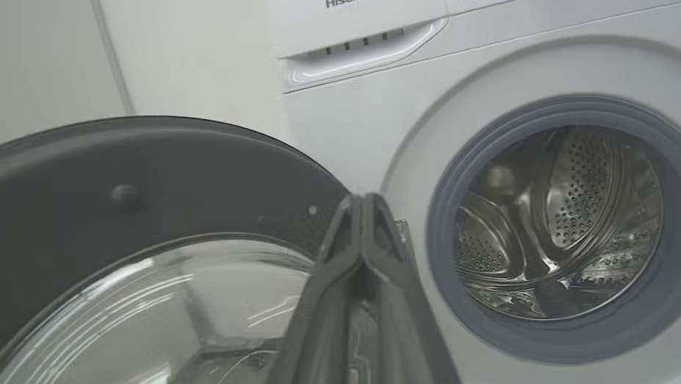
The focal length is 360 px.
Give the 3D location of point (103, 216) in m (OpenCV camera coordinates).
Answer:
(-0.139, 0.014, 0.224)

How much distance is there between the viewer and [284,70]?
1.391 ft

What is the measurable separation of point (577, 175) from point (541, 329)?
39.9cm

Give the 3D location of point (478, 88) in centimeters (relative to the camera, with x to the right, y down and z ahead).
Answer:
(15.5, -11.6, 38.8)

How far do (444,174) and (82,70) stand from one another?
3.509ft

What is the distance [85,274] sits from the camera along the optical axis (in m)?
0.219

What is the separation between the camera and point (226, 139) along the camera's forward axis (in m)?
0.283

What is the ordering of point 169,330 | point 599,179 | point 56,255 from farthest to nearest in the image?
1. point 599,179
2. point 169,330
3. point 56,255

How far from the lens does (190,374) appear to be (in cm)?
25.4

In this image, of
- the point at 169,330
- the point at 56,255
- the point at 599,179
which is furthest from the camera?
the point at 599,179

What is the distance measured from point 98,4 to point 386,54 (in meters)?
1.138

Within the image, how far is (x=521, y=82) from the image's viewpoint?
1.235ft

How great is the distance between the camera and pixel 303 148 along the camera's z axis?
434mm

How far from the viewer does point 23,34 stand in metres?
0.893

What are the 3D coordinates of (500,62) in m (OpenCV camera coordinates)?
(0.174, -0.141, 0.372)

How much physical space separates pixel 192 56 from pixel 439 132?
930 mm

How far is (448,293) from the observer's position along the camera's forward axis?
18.09 inches

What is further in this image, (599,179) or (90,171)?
(599,179)

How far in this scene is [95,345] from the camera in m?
0.222

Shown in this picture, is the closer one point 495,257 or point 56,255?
point 56,255

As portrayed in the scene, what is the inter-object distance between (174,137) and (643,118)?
458mm

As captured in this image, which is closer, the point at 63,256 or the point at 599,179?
the point at 63,256

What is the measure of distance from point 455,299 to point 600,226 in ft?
1.544
